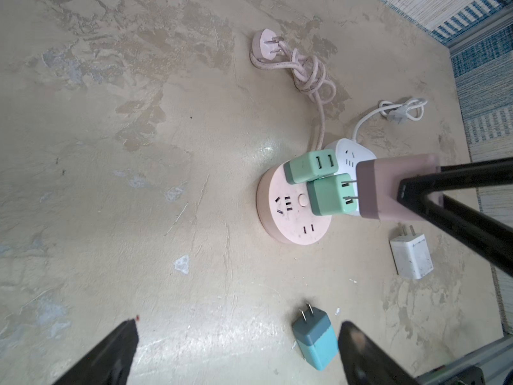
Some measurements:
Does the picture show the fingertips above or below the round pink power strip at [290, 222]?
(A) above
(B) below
B
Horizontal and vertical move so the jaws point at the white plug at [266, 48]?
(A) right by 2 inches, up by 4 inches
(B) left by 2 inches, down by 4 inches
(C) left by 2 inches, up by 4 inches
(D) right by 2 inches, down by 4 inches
A
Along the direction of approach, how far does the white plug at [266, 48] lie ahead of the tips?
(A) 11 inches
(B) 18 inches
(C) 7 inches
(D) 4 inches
A
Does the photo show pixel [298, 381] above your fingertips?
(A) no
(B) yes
A
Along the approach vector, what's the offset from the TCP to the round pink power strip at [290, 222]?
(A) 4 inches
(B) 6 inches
B
